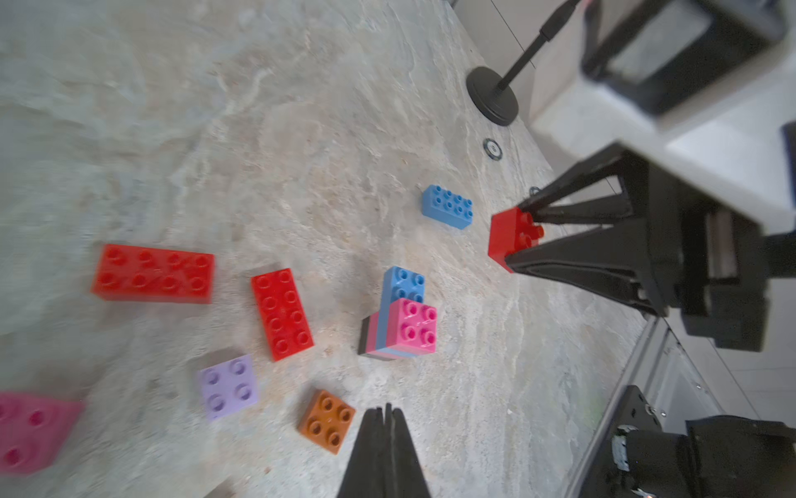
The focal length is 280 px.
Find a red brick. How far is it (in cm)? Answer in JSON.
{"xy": [510, 234], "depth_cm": 19.3}
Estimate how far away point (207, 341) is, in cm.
19.9
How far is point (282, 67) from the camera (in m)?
0.309
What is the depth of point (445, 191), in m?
0.338
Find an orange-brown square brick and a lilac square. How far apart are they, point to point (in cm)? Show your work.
Orange-brown square brick: pixel (327, 421), depth: about 20.1 cm
Lilac square: pixel (228, 386), depth: about 18.1 cm
Offset across the image: about 6.8 cm
Depth offset = 20.1 - 18.1 = 2.0 cm
Distance = sqrt(offset across the image^2 + depth offset^2) = sqrt(6.8^2 + 2.0^2) = 7.1 cm
